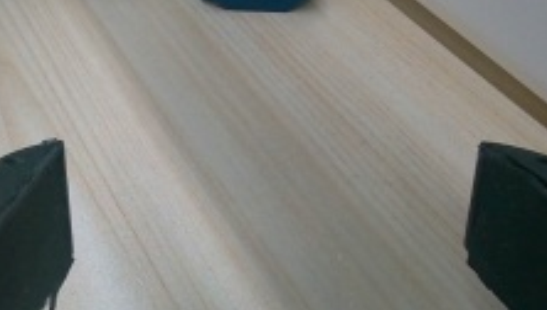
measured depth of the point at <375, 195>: 6.0 inches
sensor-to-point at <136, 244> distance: 5.7 inches
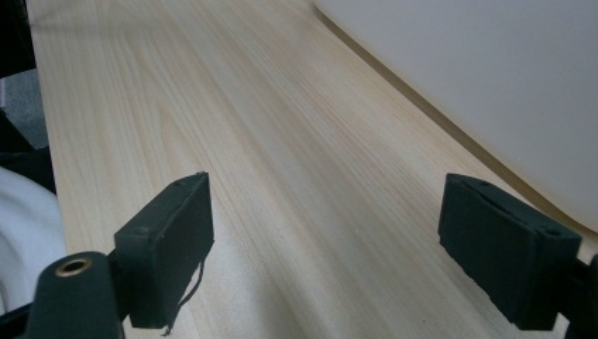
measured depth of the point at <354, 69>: 7.6 inches
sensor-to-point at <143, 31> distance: 9.4 inches
